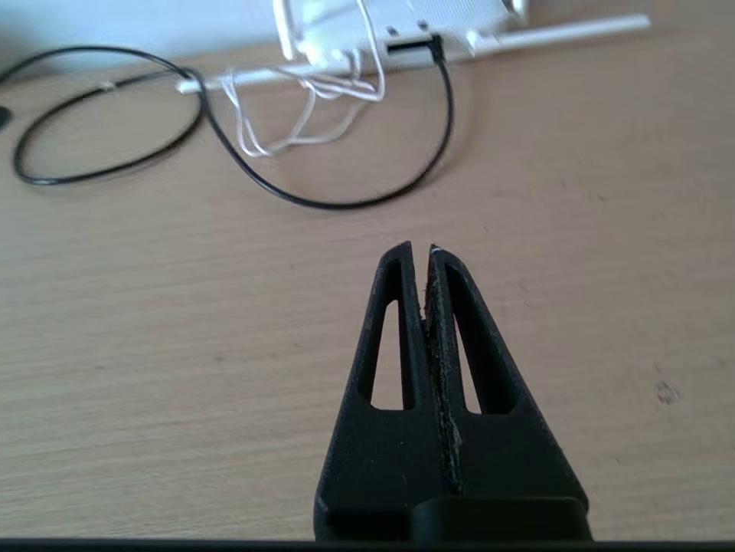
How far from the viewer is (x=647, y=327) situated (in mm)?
276

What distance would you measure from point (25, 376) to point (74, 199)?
16.4 centimetres

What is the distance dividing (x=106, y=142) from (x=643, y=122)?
467mm

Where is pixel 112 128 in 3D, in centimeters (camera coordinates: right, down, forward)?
(-24.2, -14.0, 47.5)

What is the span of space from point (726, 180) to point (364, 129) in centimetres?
27.3

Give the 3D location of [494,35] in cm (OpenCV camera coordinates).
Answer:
(12.4, -23.3, 47.9)

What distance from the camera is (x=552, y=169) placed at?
0.368 metres

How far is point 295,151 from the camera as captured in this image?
1.383 ft

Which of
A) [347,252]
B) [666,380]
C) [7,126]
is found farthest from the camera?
[7,126]

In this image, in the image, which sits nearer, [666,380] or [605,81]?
[666,380]

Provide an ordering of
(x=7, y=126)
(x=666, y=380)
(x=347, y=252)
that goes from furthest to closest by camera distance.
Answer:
1. (x=7, y=126)
2. (x=347, y=252)
3. (x=666, y=380)

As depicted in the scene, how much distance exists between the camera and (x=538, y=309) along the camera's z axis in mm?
294

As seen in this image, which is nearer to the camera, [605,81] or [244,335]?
[244,335]

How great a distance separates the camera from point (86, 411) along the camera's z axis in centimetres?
29.8

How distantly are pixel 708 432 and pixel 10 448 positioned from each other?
37.9 cm

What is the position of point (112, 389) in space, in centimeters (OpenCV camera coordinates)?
(-15.6, 6.9, 30.4)

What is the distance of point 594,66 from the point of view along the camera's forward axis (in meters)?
0.444

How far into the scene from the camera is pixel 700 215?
32.1 centimetres

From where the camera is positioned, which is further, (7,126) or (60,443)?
(7,126)

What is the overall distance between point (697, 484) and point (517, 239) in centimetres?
17.0

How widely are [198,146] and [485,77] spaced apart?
265 mm

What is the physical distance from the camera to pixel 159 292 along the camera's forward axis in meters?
0.346

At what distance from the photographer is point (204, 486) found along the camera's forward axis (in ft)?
0.852
